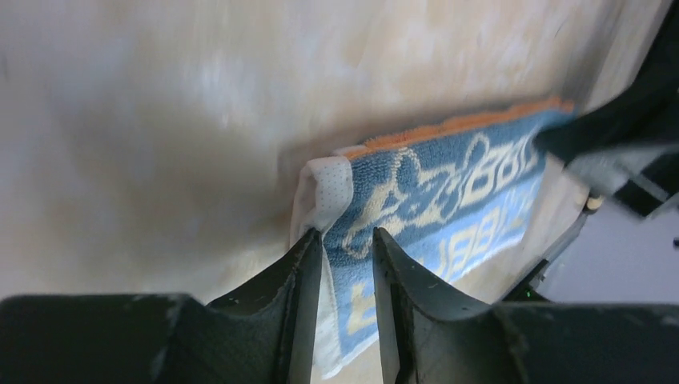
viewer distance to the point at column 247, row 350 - 5 centimetres
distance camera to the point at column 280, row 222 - 14 centimetres
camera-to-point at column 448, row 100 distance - 18 centimetres
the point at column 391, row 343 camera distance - 8 centimetres
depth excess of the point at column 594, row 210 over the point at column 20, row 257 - 58 centimetres
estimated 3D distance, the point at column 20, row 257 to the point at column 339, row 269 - 11 centimetres
